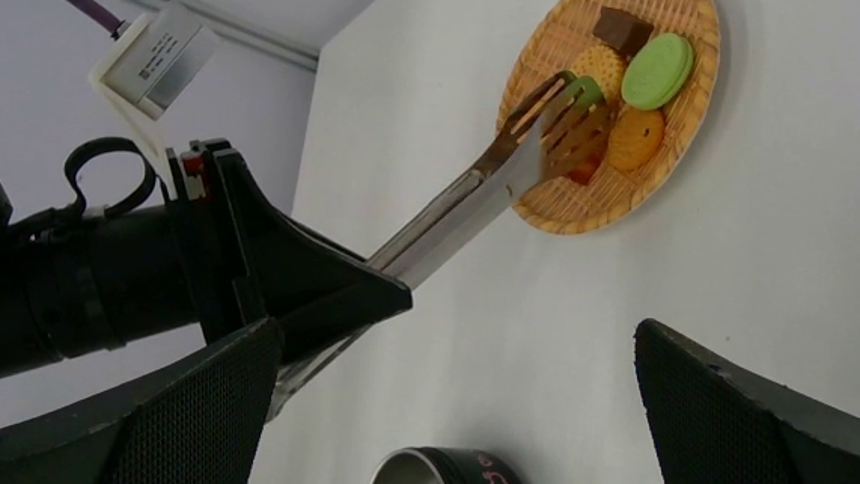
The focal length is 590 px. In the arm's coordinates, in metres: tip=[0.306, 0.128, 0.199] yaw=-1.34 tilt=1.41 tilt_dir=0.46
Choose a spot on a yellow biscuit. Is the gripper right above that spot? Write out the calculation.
Yellow biscuit: at (637, 133)
Spot straight below the gripper: (805, 403)
Offset right in the image: about -0.048 m
Offset up in the image: about 0.155 m
Image right, in the arm's axes = (cos(yaw), sin(yaw)) = (cos(-1.34), sin(-1.34)) = (0.229, -0.973)
Image up, in the arm's axes = (-sin(yaw), cos(yaw)) = (0.973, 0.229)
Move = offset right * image right + offset up * image up = -0.048 * (0.229, -0.973) + 0.155 * (0.973, 0.229) = (0.140, 0.082) m
Goal = tip + move = (0.306, 0.128) + (0.140, 0.082) = (0.446, 0.210) m
Length of the move = sqrt(0.140^2 + 0.082^2) = 0.162 m
Lined up (within 0.02 m)? 0.162 >= 0.02, so no
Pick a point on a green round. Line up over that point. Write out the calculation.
Green round: at (657, 73)
Spot straight below the gripper: (805, 403)
Offset right in the image: about -0.025 m
Offset up in the image: about 0.178 m
Image right, in the arm's axes = (cos(yaw), sin(yaw)) = (cos(-1.34), sin(-1.34)) = (0.229, -0.973)
Image up, in the arm's axes = (-sin(yaw), cos(yaw)) = (0.973, 0.229)
Move = offset right * image right + offset up * image up = -0.025 * (0.229, -0.973) + 0.178 * (0.973, 0.229) = (0.167, 0.065) m
Goal = tip + move = (0.306, 0.128) + (0.167, 0.065) = (0.473, 0.193) m
Length of the move = sqrt(0.167^2 + 0.065^2) = 0.179 m
Lined up to begin with (within 0.02 m)? 0.179 >= 0.02, so no
